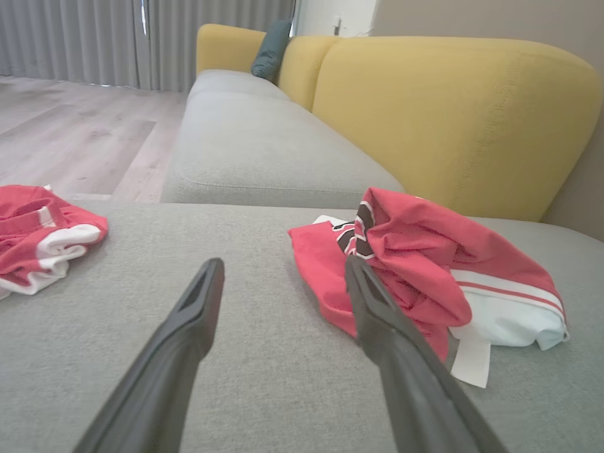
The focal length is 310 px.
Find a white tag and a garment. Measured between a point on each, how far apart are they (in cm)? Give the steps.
White tag: at (471, 363), depth ≈ 24.6 cm
Garment: at (448, 253), depth ≈ 23.6 cm
Gap in the image plane ≈ 9.4 cm
Depth gap = 24.6 - 23.6 = 1.0 cm
Straight-line distance = sqrt(gap in the image plane^2 + depth gap^2) = sqrt(9.4^2 + 1.0^2) = 9.5 cm
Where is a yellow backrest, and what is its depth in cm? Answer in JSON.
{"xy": [468, 111], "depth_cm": 62.3}
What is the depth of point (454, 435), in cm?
5.2
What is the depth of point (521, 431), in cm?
20.7
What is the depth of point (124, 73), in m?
3.121
